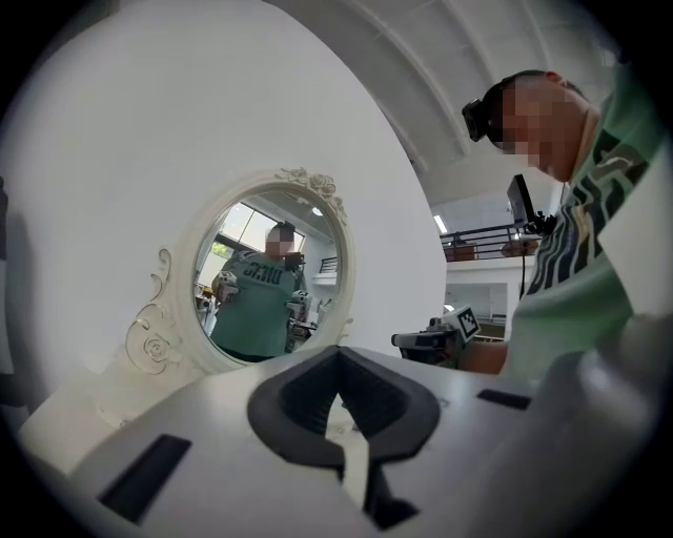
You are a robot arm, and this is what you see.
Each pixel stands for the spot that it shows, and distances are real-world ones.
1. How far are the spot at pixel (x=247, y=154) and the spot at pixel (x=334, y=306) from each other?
My estimate is 57.4 centimeters.
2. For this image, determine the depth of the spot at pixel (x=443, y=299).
Around 150.1 centimeters.
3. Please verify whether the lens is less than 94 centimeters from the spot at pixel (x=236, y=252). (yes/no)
yes
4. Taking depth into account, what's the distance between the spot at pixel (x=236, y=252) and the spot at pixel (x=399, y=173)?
It comes to 114.0 centimeters.
